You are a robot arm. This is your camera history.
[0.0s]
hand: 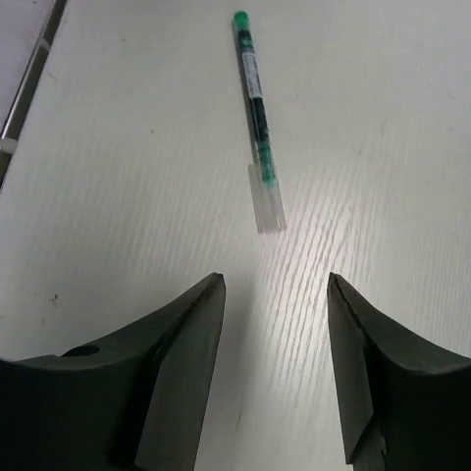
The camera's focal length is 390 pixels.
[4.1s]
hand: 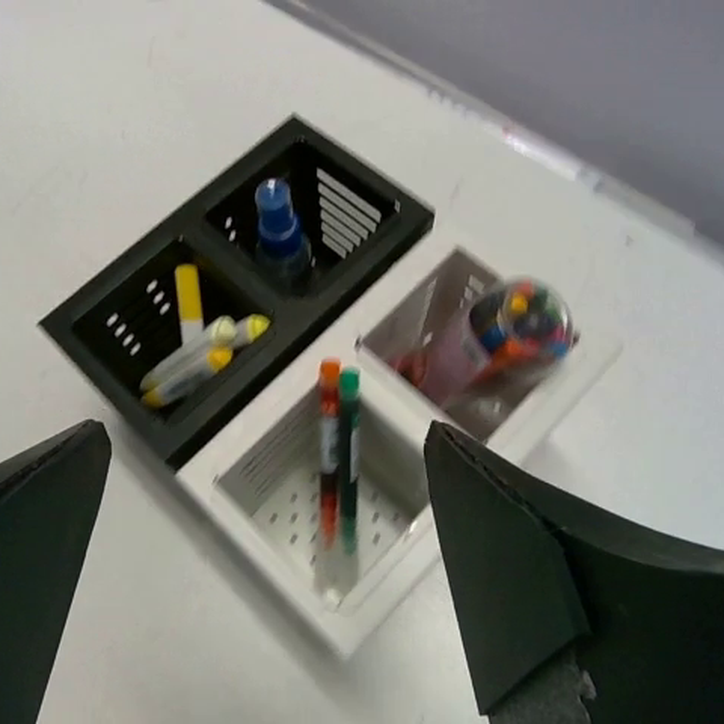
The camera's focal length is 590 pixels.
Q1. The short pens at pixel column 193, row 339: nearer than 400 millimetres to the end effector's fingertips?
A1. Yes

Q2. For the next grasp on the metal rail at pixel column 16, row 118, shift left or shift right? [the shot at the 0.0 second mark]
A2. Left

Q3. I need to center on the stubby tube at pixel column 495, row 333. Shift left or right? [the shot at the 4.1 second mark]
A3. Right

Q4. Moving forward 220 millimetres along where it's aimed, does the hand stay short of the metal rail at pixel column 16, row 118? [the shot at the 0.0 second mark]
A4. No

